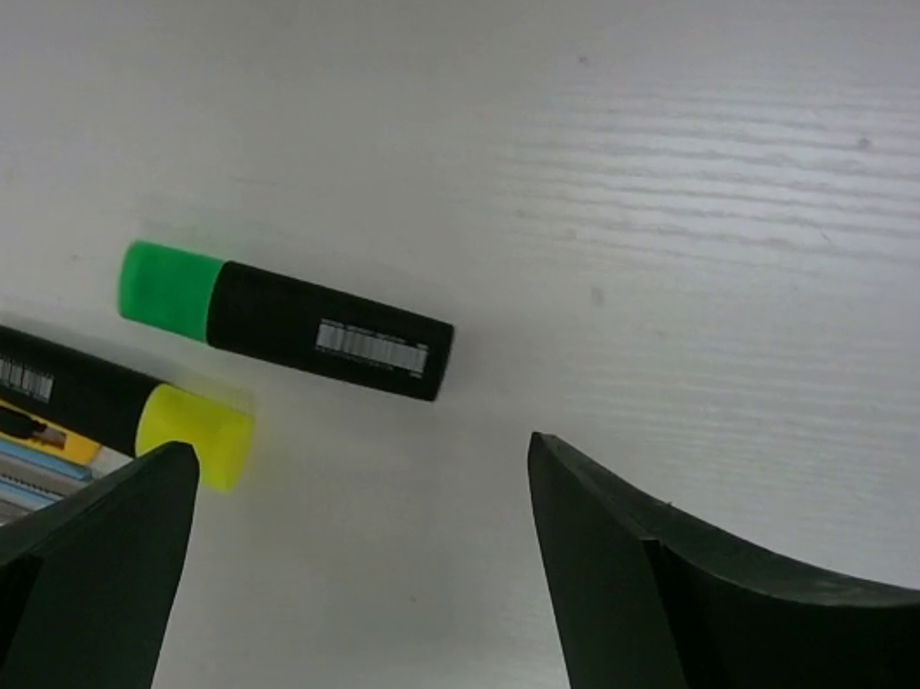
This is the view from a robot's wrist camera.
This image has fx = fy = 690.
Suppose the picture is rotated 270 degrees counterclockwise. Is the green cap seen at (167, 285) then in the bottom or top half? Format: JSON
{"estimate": "top"}
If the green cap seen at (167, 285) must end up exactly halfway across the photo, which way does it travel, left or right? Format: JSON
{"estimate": "right"}
